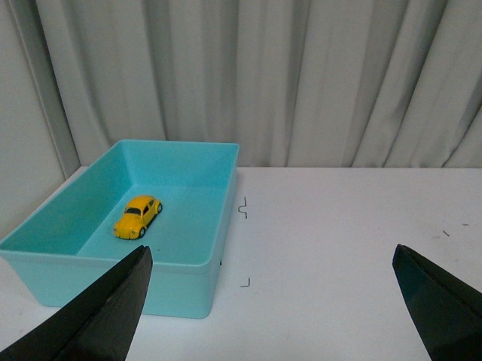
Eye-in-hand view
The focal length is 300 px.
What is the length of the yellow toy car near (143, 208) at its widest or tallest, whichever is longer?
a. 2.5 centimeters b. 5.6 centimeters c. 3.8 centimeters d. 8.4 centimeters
d

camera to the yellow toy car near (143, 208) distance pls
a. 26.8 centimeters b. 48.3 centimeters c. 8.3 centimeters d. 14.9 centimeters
b

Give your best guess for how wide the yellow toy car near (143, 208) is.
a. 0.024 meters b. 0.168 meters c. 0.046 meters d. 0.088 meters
c

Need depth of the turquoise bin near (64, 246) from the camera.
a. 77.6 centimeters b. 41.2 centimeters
b

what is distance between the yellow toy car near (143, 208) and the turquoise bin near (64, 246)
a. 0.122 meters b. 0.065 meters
a

